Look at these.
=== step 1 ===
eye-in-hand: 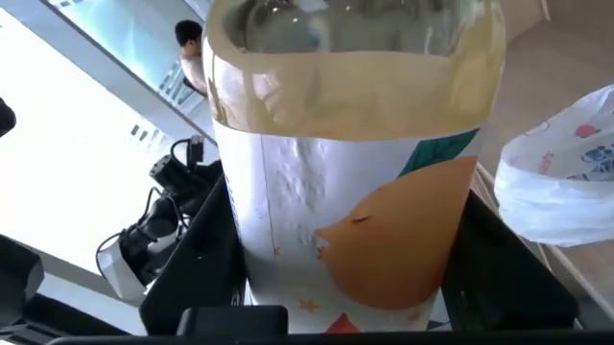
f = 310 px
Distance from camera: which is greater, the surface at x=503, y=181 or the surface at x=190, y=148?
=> surface at x=190, y=148
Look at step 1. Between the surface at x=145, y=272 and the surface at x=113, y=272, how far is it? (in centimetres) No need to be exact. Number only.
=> 5
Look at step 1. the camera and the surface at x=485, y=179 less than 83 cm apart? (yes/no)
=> yes
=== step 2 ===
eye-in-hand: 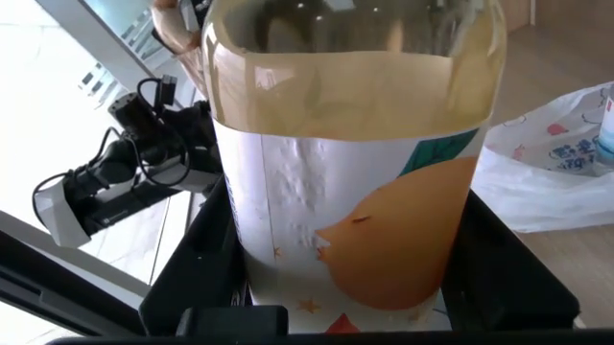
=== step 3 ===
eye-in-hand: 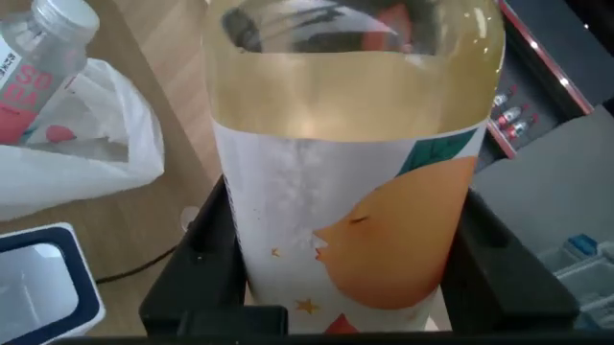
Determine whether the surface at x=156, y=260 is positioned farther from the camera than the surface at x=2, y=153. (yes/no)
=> yes
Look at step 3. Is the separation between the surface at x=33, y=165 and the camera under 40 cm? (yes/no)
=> yes
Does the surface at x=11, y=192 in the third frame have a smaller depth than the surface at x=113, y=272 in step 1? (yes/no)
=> yes
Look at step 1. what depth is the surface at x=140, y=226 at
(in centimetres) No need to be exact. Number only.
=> 56
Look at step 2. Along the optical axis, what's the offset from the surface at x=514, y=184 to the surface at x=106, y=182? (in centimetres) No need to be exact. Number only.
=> 7
